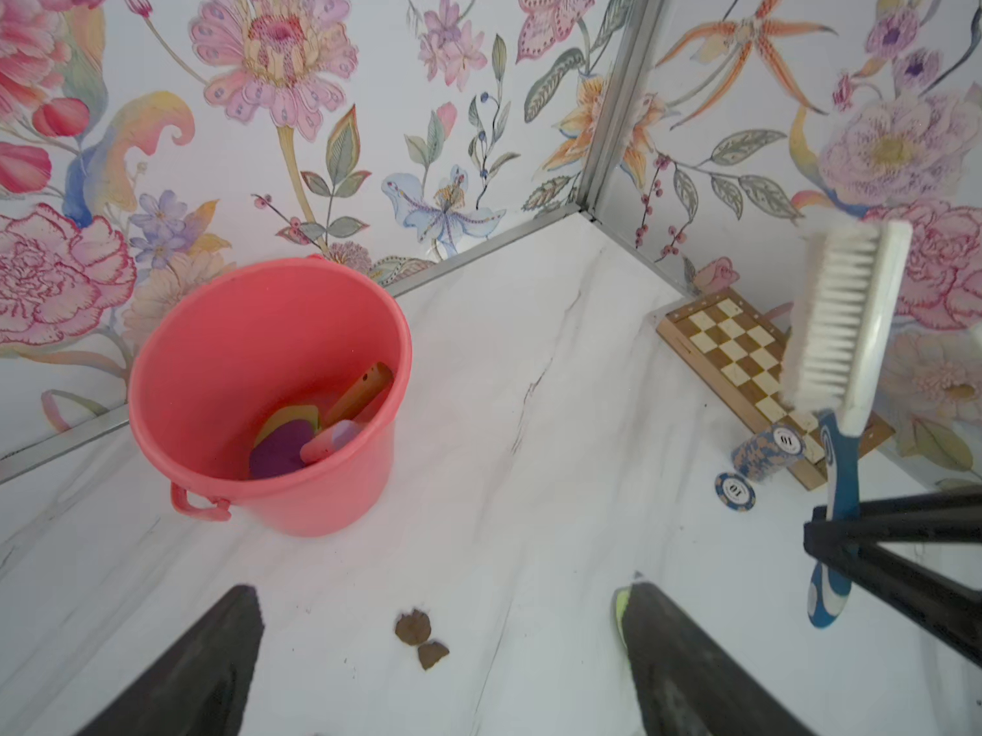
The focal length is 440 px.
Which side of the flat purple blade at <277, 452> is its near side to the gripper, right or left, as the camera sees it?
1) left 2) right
2)
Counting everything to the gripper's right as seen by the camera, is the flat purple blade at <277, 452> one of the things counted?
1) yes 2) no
2)
